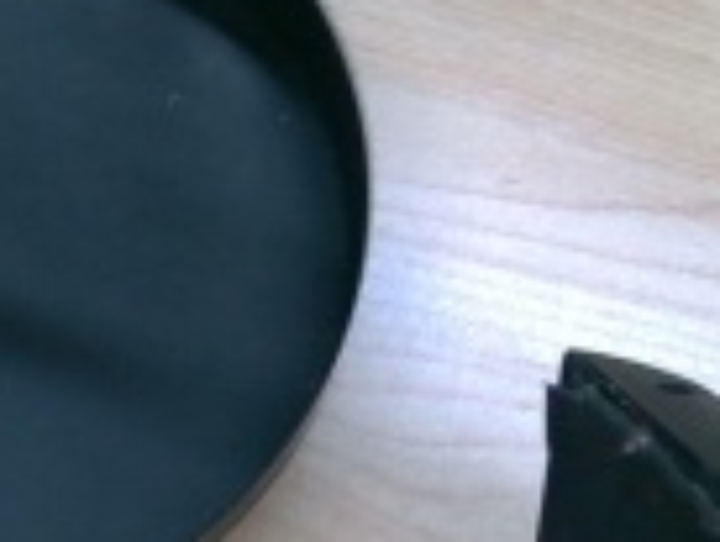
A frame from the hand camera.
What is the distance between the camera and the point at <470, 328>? About 221 millimeters
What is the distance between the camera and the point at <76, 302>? About 213 millimeters
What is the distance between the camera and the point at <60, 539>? About 199 millimeters
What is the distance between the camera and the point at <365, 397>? About 215 millimeters
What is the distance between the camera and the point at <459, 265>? About 225 millimeters
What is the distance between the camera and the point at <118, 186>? About 222 millimeters
